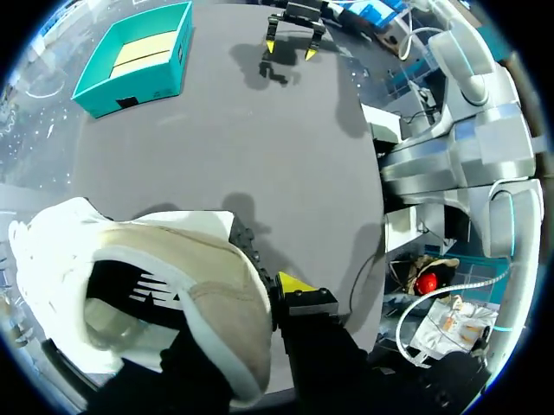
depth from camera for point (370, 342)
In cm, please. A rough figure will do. About 53 cm from the camera.
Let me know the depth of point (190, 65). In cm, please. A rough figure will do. Looks like 40 cm.
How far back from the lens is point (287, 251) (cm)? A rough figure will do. 45 cm from the camera.
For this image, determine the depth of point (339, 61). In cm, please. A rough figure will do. Point (339, 61) sits about 54 cm away.
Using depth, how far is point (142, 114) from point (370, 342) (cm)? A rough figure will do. They're about 115 cm apart.
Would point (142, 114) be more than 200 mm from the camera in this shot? yes
